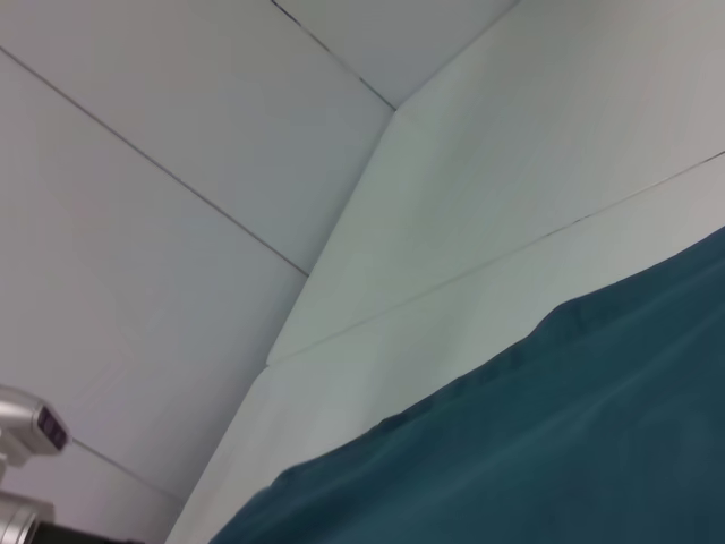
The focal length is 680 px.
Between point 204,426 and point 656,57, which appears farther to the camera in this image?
point 204,426

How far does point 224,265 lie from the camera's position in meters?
1.09

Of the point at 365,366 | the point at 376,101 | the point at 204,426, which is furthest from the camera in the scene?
the point at 376,101

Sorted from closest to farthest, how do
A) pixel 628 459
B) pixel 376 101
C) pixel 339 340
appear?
pixel 628 459 < pixel 339 340 < pixel 376 101

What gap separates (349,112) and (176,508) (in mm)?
738

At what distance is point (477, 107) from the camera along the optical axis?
0.93 metres

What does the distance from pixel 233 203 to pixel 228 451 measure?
16.13 inches

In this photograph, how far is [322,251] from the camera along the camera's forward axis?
115.3cm

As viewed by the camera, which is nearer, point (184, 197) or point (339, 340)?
point (339, 340)

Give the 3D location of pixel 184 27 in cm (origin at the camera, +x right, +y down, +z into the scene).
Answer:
(-30.5, -40.8, 114.1)

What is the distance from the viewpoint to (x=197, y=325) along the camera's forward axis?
104.5cm

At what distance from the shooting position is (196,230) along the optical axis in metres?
1.08

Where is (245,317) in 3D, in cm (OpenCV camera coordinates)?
(-19.6, 6.8, 108.5)

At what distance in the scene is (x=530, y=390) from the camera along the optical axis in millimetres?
448

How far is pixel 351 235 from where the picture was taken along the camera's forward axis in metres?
1.06

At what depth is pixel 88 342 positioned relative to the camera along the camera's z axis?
3.162 ft

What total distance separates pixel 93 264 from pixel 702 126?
81.2 centimetres

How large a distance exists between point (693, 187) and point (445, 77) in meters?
0.79

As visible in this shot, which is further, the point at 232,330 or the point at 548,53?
the point at 232,330

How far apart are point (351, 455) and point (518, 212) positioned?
0.26 m

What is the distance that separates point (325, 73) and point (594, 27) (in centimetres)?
61.2

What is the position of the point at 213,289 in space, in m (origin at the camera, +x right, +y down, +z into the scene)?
(-0.242, 0.022, 1.070)

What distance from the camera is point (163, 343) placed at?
101.3 cm
